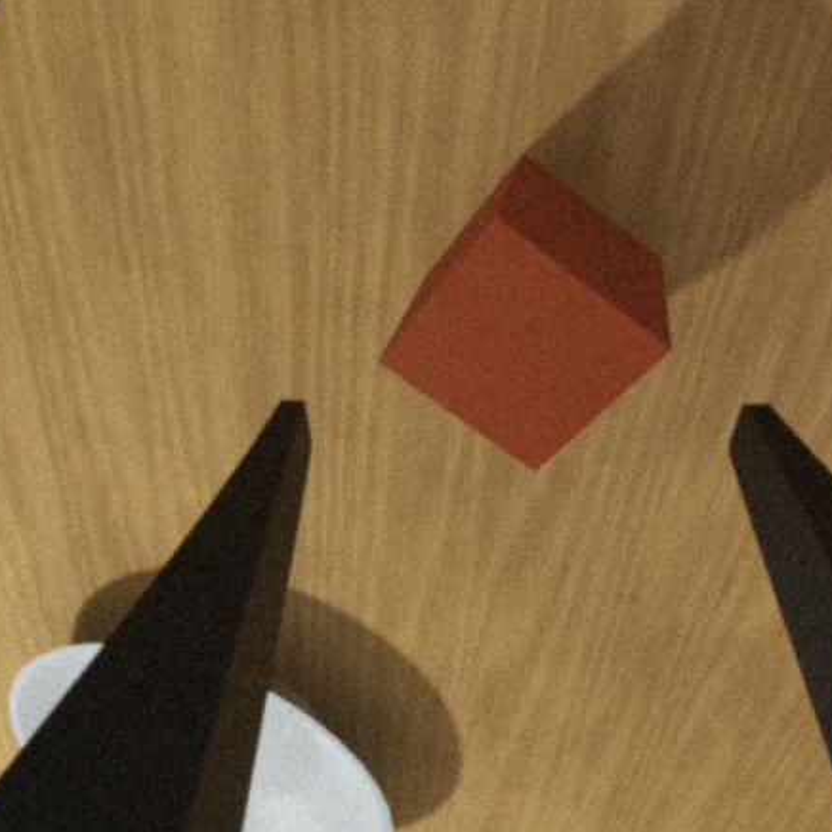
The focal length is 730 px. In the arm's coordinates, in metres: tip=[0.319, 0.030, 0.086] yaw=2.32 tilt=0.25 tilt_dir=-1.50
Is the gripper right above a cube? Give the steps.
Cube: pixel (533, 317)
Spot straight below the gripper: (538, 340)
Offset right in the image ≈ -0.001 m
Offset up in the image ≈ 0.005 m
Image right, in the arm's axes = (cos(yaw), sin(yaw)) = (cos(2.32), sin(2.32)) = (-0.681, 0.732)
Image up, in the arm's axes = (-sin(yaw), cos(yaw)) = (-0.732, -0.681)
Move = offset right * image right + offset up * image up = -0.001 * (-0.681, 0.732) + 0.005 * (-0.732, -0.681) = (-0.003, -0.004) m
Goal = tip + move = (0.319, 0.030) + (-0.003, -0.004) = (0.316, 0.026) m
Length of the move = sqrt((-0.003)^2 + (-0.004)^2) = 0.005 m
Lined up (within 0.02 m)? 0.005 < 0.02, so yes
